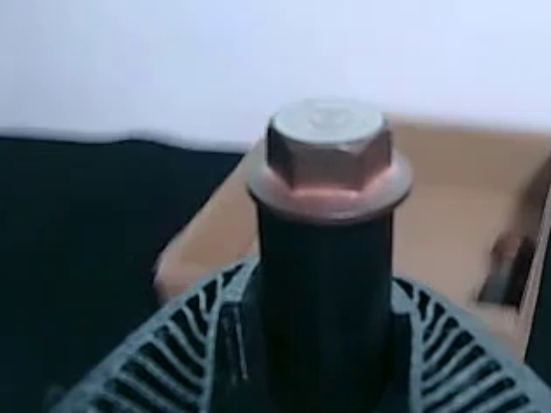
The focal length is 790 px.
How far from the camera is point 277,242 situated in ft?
0.357

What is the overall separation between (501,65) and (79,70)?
10.77 inches

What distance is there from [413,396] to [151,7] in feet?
1.398

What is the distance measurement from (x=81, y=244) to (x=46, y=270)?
25 mm

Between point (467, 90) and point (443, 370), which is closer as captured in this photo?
point (443, 370)

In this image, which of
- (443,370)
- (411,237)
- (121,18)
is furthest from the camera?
(121,18)

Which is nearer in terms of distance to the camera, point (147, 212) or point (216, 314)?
point (216, 314)

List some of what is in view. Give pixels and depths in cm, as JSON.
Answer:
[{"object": "copper bolt", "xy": [327, 154], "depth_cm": 10.3}, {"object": "smooth black cylindrical sleeve", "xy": [320, 336], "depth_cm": 11.4}]

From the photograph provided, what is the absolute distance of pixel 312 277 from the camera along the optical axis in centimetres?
10.8

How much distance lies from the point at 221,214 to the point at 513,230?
0.148 metres

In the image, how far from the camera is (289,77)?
1.566ft

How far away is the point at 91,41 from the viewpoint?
0.516 meters

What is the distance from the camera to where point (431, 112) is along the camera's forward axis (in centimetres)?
45.4

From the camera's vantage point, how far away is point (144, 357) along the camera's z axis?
10.5 centimetres

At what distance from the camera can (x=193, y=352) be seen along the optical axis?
108mm

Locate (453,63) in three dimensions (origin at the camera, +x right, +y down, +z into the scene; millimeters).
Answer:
(100, -81, 435)

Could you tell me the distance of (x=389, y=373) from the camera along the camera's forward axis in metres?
0.122

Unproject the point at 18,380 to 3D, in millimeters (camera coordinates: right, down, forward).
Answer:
(-113, 77, 371)
